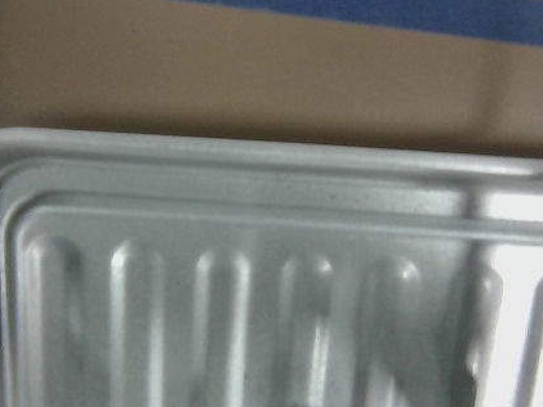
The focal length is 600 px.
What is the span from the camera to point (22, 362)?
0.15m

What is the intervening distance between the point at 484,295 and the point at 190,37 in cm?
9.0

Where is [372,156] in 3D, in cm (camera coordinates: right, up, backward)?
(2.2, 1.0, -13.5)

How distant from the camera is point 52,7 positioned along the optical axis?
13.2 centimetres

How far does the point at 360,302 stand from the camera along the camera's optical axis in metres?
0.14

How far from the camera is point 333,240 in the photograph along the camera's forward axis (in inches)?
5.53

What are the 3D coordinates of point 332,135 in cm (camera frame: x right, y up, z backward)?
(1.4, 1.5, -13.7)

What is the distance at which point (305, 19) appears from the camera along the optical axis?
0.433 ft

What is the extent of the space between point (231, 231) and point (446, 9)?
2.68 inches

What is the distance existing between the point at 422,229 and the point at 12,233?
0.10m

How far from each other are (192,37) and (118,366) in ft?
0.27

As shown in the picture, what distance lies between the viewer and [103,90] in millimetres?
135

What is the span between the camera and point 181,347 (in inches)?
5.74

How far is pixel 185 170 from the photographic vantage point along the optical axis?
5.37 inches

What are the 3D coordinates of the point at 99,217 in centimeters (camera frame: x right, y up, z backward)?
(-4.0, -0.3, -13.9)

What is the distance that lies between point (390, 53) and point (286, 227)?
45 millimetres

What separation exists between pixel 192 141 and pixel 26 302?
0.187ft

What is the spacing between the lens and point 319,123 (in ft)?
0.45
